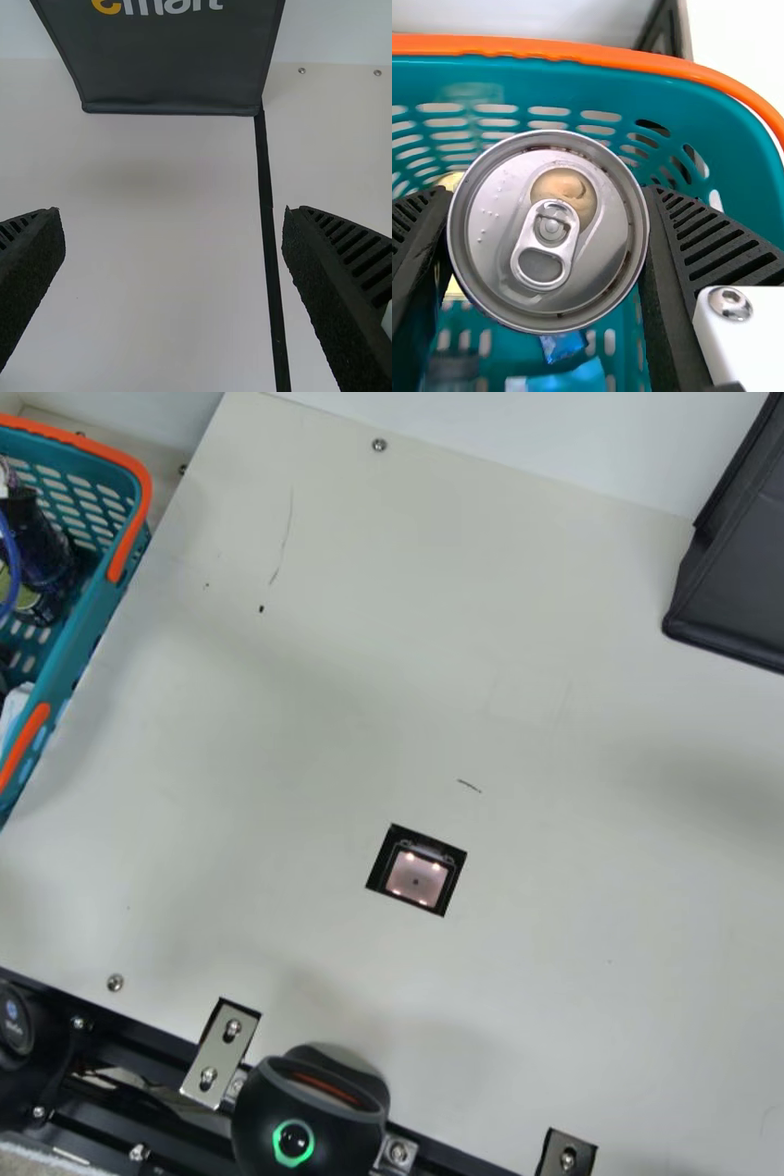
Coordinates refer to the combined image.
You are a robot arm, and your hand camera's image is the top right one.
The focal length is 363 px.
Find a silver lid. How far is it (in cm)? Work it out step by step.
Pixel: (493, 243)
Edges: (548, 130), (548, 333)
Apparent span = 333 - 130 = 203 px
Real span ≈ 5.6 cm
Distance from the camera = focal length × real span / apparent span = 363 × 5.6 / 203 = 10.0 cm
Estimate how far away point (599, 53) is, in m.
0.193
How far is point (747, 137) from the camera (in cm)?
18.4
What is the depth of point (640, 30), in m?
0.372
